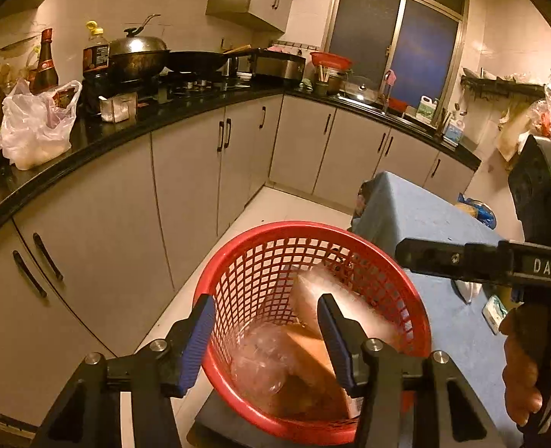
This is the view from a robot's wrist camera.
the black counter seen at <115, 132> observed depth	15.2 in
the dark mat seen at <253, 439> depth estimate	7.8 in
Euclidean distance the black counter seen at <115, 132> to the dark mat seen at <253, 439>	23.1 in
the spot at <417, 160> ↔ the blue-covered table seen at <422, 220> distance	45.8 in
